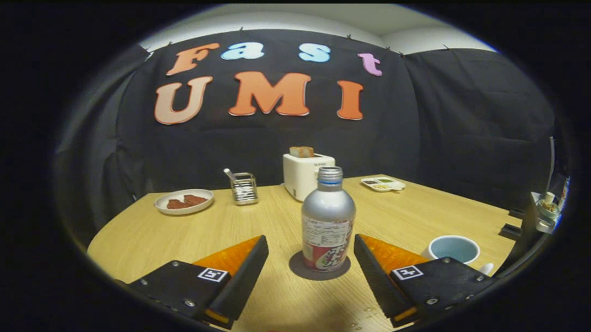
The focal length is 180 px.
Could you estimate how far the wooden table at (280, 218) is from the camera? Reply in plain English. From the look of it, the wooden table at (280, 218) is 410 mm from the camera.
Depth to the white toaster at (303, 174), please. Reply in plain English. The scene depth at the white toaster at (303, 174) is 484 mm.
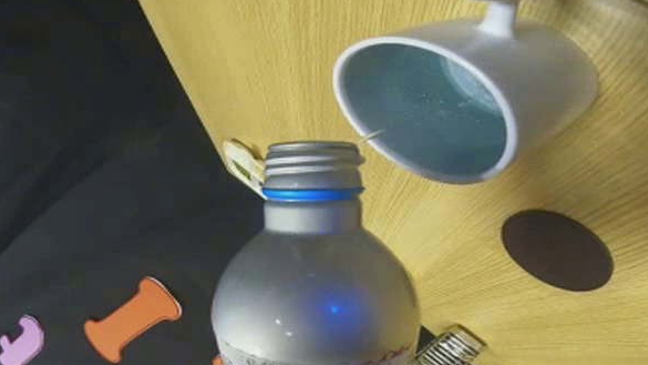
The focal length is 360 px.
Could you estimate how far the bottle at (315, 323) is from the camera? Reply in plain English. From the look of it, the bottle at (315, 323) is 81 mm from the camera.
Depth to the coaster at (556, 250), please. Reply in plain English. The scene depth at the coaster at (556, 250) is 190 mm.
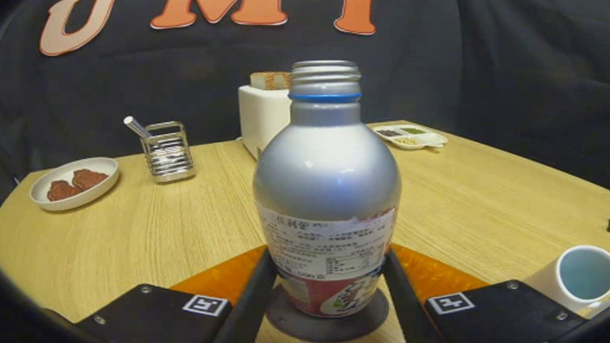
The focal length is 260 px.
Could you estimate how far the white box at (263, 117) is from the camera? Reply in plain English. From the look of it, the white box at (263, 117) is 378 mm from the camera.
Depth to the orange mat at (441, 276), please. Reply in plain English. The scene depth at the orange mat at (441, 276) is 95 mm.
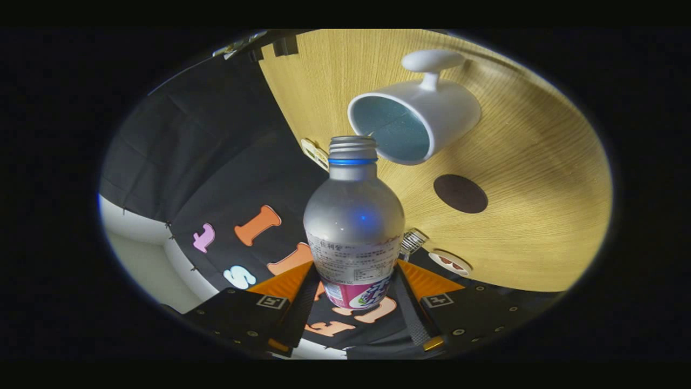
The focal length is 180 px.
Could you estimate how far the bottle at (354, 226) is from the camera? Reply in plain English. From the look of it, the bottle at (354, 226) is 88 mm from the camera.
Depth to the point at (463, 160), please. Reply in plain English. The scene depth at the point at (463, 160) is 150 mm.
